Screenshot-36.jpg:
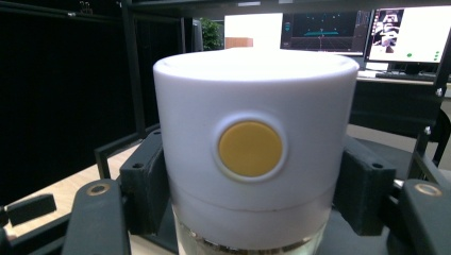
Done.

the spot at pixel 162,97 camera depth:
0.065 meters.
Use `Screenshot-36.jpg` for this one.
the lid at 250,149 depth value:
0.057 meters.
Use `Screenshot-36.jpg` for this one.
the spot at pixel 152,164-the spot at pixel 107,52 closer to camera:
The spot at pixel 152,164.
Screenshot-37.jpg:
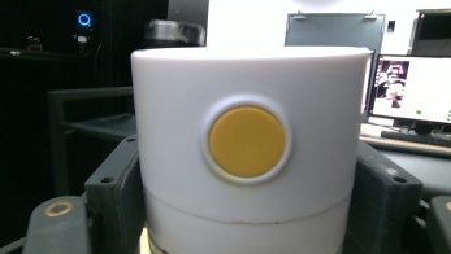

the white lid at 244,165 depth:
0.058 meters.
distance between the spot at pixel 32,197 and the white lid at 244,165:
1.616 meters.
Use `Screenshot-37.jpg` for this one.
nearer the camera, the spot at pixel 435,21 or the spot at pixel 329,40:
The spot at pixel 435,21.
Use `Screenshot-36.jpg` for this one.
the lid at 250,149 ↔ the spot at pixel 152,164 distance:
0.035 meters.
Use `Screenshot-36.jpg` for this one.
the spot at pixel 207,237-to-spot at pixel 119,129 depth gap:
1.534 meters.
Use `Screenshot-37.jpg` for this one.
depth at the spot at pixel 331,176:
0.065 meters.
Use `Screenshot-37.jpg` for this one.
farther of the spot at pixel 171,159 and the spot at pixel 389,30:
The spot at pixel 389,30.
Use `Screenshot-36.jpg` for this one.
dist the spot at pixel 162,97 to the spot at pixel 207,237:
0.044 meters.
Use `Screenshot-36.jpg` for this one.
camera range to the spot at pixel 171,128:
0.066 meters.
